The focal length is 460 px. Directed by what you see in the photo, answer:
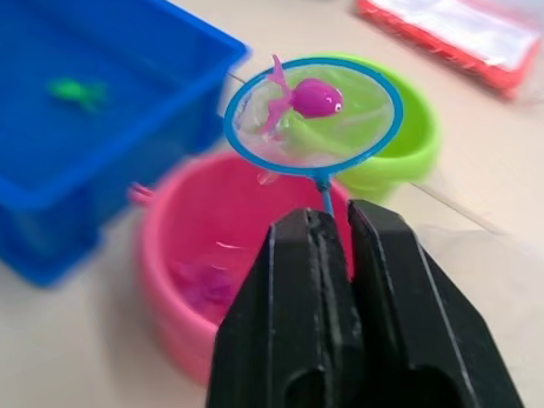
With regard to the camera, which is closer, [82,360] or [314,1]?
[82,360]

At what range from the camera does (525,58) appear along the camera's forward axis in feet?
1.759

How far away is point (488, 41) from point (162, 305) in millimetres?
524

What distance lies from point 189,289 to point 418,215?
0.643ft

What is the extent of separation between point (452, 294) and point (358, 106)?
5.12 inches

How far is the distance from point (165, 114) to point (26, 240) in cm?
9.8

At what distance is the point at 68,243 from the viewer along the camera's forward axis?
0.270m

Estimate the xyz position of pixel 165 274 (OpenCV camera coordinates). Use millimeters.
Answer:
(-45, 29, 197)

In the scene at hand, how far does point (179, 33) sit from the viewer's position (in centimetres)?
35.5

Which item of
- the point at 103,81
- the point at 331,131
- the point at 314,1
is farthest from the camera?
the point at 314,1

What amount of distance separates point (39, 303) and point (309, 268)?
240 millimetres

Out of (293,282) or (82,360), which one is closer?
(293,282)

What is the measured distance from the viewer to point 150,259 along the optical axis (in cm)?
19.8

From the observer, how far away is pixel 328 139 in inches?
6.95

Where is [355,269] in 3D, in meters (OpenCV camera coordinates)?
(0.014, 0.011, 0.076)

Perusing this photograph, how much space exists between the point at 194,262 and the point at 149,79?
178 mm

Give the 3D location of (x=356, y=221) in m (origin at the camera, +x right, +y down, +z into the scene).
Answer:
(0.015, 0.003, 0.081)

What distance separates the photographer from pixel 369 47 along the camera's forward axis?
513 mm

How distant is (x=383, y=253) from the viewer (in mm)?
68

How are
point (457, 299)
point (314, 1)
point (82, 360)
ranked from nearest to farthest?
point (457, 299)
point (82, 360)
point (314, 1)

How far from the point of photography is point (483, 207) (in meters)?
0.390

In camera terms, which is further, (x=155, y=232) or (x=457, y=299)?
(x=155, y=232)

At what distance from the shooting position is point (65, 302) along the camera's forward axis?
0.265 m
